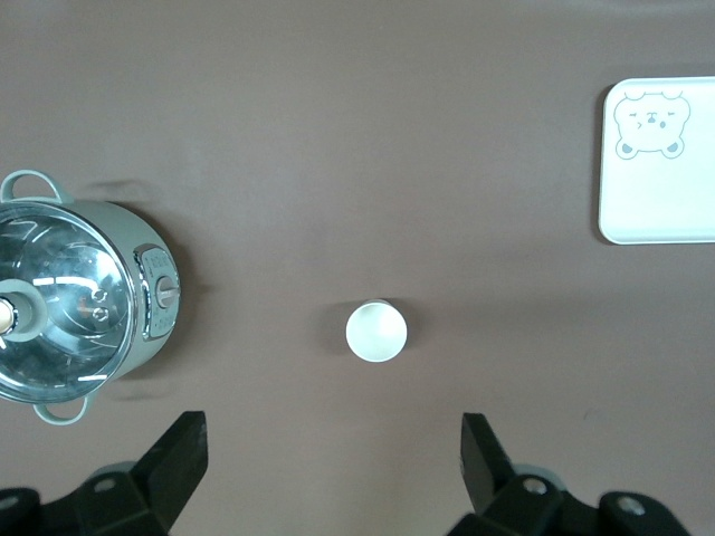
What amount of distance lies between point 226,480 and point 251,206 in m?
0.42

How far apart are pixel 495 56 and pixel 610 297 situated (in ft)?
1.23

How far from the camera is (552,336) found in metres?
0.63

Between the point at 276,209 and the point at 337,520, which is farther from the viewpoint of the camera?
the point at 337,520

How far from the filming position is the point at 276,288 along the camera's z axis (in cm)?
62.9

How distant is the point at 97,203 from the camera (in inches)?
21.74

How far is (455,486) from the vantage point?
0.66m

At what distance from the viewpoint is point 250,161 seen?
60.8 centimetres

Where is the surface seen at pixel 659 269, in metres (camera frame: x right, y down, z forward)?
(0.427, -0.005, 0.614)

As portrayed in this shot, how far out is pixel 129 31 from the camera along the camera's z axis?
59.0cm

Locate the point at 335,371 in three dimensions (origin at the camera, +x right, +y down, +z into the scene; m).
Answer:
(-0.037, 0.146, 0.641)

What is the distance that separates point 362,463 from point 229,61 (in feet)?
2.01

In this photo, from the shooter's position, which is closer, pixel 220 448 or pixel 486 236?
pixel 486 236

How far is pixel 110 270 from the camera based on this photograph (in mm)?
547

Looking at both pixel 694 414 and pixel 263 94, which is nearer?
pixel 263 94

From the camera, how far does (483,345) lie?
24.88 inches

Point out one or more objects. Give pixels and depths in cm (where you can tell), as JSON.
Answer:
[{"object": "cream tray", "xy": [658, 190], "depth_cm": 59.7}, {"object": "glass lid", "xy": [79, 302]}]
